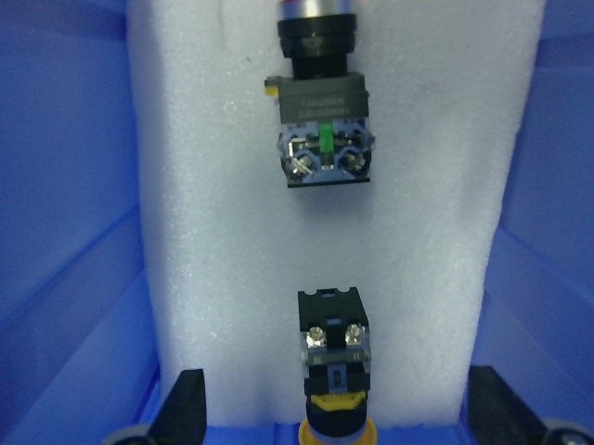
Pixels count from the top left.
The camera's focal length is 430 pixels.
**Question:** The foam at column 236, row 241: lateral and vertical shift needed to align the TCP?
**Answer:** left by 4.2 centimetres, then up by 4.4 centimetres

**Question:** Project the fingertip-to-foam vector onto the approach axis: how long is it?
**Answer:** 4.6 centimetres

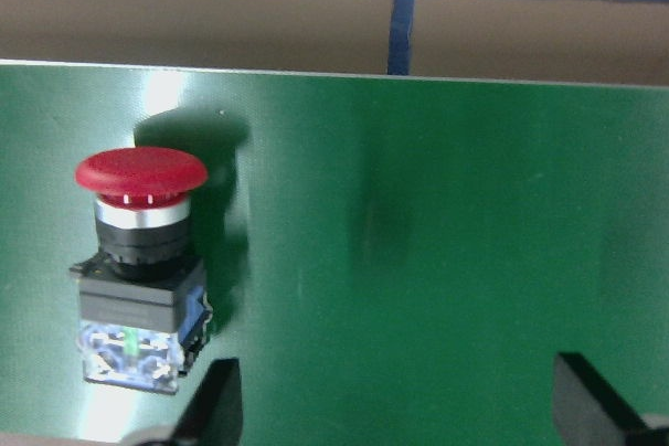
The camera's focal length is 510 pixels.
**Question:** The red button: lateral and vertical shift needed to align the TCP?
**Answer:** left by 8.1 centimetres, then up by 5.8 centimetres

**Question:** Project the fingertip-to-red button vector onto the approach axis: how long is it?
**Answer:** 1.4 centimetres

